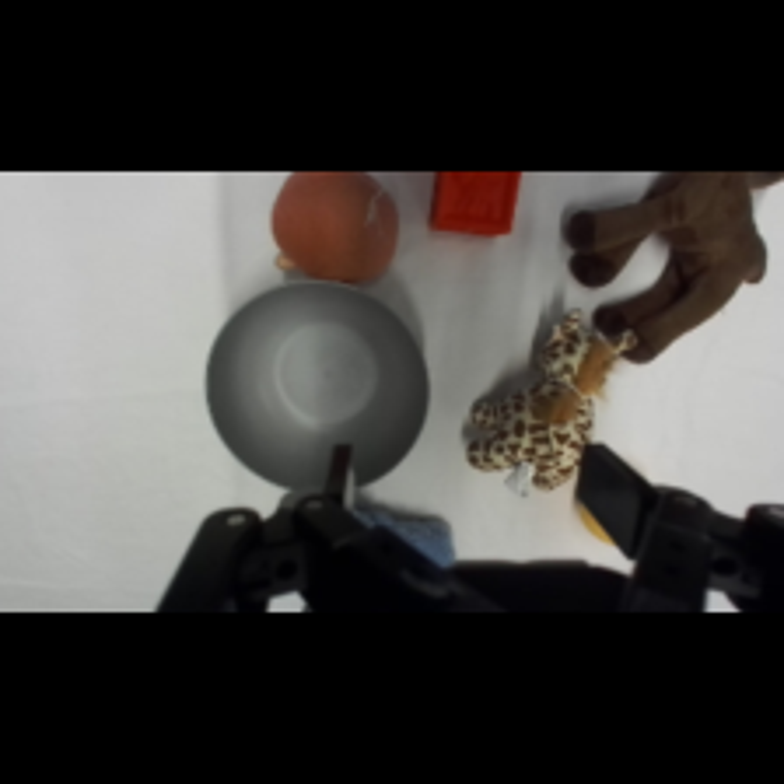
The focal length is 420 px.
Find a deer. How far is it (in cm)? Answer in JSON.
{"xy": [691, 246], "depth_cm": 31.8}
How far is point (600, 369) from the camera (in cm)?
32.5
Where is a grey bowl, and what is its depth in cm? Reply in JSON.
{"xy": [316, 376], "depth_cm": 38.0}
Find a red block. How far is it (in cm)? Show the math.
Position in the image: (474, 201)
Opposite edges: (432, 204), (516, 204)
Apparent span = 516 − 432 = 84 px
True span ≈ 6.0 cm
Distance from the camera = focal length × true span ÷ apparent span = 420 × 6.0 ÷ 84 = 30.0 cm
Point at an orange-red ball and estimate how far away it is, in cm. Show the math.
Position in the image: (334, 222)
Opposite edges: (274, 227), (397, 227)
Apparent span = 397 − 274 = 123 px
True span ≈ 8.5 cm
Distance from the camera = focal length × true span ÷ apparent span = 420 × 8.5 ÷ 123 = 29.0 cm
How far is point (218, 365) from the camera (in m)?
0.33
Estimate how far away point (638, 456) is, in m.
0.41
